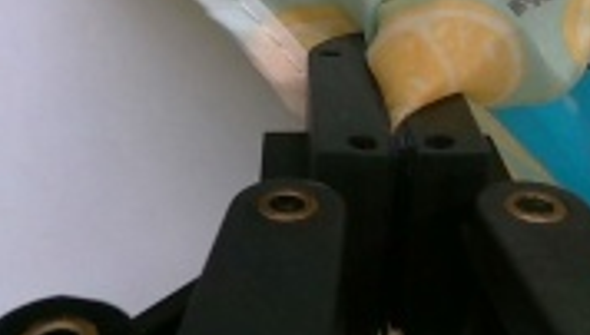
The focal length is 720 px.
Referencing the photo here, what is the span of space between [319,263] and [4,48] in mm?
281

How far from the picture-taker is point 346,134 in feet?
0.287

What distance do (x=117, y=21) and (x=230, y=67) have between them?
0.193 feet

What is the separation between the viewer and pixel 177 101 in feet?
0.947

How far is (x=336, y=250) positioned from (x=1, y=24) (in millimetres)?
291

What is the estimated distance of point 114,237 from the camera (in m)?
0.260

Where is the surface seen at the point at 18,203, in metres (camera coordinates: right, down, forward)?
(-0.101, 0.013, 0.270)

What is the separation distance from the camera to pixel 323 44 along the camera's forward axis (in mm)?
112

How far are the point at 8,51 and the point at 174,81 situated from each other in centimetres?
7.7

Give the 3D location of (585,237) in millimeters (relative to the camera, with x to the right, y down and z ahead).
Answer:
(29, 7, 72)

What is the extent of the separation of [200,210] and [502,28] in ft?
0.581

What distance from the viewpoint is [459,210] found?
0.278 ft

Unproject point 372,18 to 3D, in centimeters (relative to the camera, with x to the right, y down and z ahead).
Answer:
(1.2, -2.3, 10.8)

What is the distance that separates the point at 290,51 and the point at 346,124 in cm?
3.8

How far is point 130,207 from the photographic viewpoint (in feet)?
0.871

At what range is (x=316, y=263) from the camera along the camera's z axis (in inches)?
2.66

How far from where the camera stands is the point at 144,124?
284mm

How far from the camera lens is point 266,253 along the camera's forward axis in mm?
69
